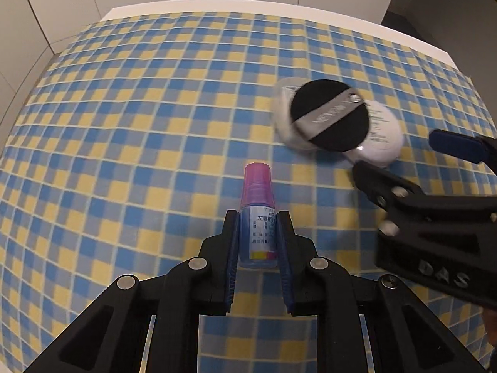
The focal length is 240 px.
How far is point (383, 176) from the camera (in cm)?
11.5
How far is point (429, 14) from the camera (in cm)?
105.4
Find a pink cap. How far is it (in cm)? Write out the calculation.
Location: (257, 175)
Edge pixels: (243, 185), (271, 185)
Size in the image = 271 - 243 = 28 px
Real size: about 1.5 cm
Depth = focal length * real size / size in the image = 240 * 1.5 / 28 = 12.9 cm
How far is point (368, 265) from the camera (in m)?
0.121
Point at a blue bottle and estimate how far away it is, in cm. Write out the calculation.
Location: (257, 208)
Edge pixels: (240, 215), (275, 215)
Size in the image = 275 - 240 = 35 px
Real size: about 1.7 cm
Depth = focal length * real size / size in the image = 240 * 1.7 / 35 = 11.7 cm
